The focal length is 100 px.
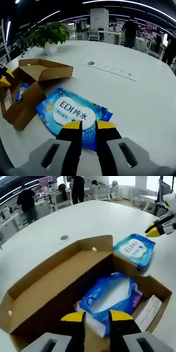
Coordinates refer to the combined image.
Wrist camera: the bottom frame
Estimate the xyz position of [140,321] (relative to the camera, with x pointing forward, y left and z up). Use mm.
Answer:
(121, -86, -96)

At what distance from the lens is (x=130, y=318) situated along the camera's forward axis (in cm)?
7.6

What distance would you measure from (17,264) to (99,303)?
1.379 feet

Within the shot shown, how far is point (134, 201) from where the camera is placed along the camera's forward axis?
1.870m

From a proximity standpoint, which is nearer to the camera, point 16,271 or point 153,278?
point 153,278

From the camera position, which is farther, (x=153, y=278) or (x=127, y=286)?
(x=127, y=286)

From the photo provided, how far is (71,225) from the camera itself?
51.2 cm

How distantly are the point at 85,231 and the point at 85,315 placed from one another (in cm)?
41.4

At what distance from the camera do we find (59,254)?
293mm

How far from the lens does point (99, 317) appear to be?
0.506 ft

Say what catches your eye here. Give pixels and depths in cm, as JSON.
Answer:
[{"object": "brown shoe box", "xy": [154, 285], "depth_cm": 14.4}, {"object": "white card", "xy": [148, 312], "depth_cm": 12.7}]

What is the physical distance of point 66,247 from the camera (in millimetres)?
301

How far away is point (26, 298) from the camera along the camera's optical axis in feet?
0.632

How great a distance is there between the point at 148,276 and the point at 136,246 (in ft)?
0.534

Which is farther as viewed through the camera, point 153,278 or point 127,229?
point 127,229

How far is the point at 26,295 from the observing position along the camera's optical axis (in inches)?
8.31

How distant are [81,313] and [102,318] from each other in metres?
0.084

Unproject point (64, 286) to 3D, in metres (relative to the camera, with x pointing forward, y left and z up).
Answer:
(0.164, 0.043, -0.039)
